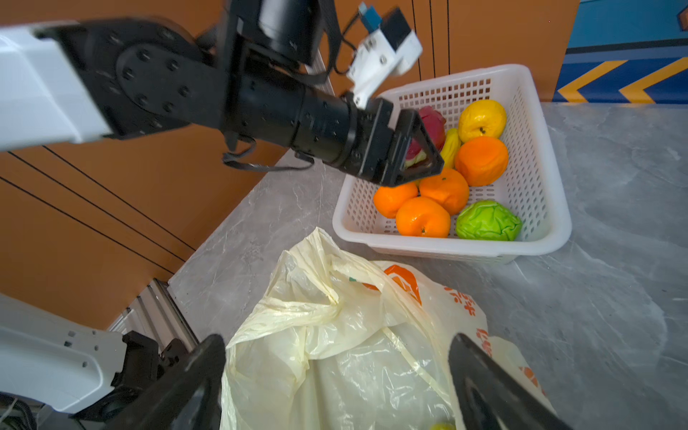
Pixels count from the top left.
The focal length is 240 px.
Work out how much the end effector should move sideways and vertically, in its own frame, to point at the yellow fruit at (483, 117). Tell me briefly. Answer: You'd move 10.0 inches right and 1.3 inches up.
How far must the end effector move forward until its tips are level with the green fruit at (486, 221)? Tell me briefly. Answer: Roughly 7.8 inches.
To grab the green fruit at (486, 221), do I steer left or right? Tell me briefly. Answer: Right!
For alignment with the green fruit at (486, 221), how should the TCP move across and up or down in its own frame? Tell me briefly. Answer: Shift 7.5 inches right and 2.4 inches down.
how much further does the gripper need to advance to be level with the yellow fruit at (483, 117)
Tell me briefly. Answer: 14.3 inches in the pointing direction.
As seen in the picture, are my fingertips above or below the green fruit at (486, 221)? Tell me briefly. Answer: The fingertips appear below the green fruit at (486, 221) in the picture.
